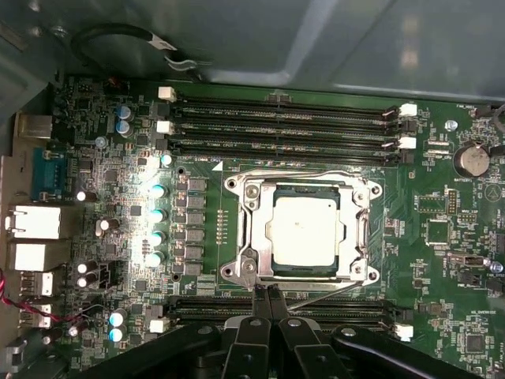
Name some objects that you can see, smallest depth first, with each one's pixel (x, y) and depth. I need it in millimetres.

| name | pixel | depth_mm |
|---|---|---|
| red wire | [26, 307] | 149 |
| cylindrical capacitor | [76, 329] | 182 |
| cylindrical capacitor | [50, 335] | 182 |
| cylindrical capacitor | [85, 268] | 183 |
| cylindrical capacitor | [81, 196] | 183 |
| cylindrical capacitor | [89, 279] | 184 |
| black RAM slot | [177, 150] | 186 |
| cylindrical capacitor | [118, 317] | 187 |
| cylindrical capacitor | [118, 334] | 187 |
| cylindrical capacitor | [111, 223] | 188 |
| cylindrical capacitor | [121, 126] | 189 |
| cylindrical capacitor | [153, 260] | 189 |
| cylindrical capacitor | [157, 238] | 190 |
| cylindrical capacitor | [157, 215] | 190 |
| cylindrical capacitor | [125, 113] | 190 |
| cylindrical capacitor | [158, 191] | 191 |
| green motherboard | [155, 162] | 199 |
| black RAM slot | [297, 142] | 203 |
| black RAM slot | [342, 127] | 204 |
| cylindrical capacitor | [472, 160] | 208 |

